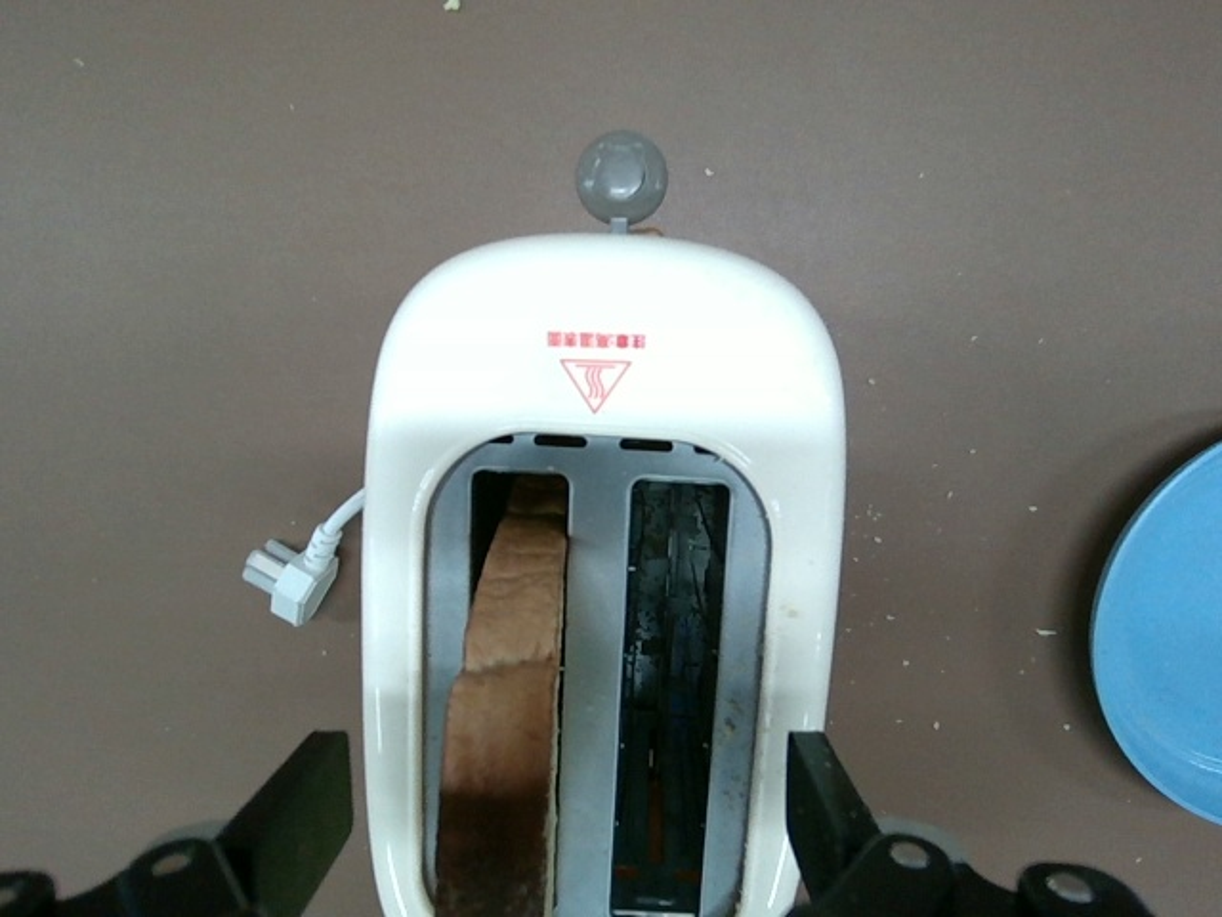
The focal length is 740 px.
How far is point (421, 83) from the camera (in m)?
0.325
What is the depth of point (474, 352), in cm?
18.1
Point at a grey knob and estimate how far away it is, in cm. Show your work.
Pixel: (621, 167)
Edge pixels: (577, 176), (667, 176)
Span in pixels = 667 - 577 = 90 px
Actual span ~ 2.4 cm
Distance from the camera = focal length * actual span / span in pixels = 740 * 2.4 / 90 = 19.7 cm
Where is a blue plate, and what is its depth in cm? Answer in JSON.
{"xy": [1156, 629], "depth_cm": 34.1}
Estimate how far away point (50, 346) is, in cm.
35.0
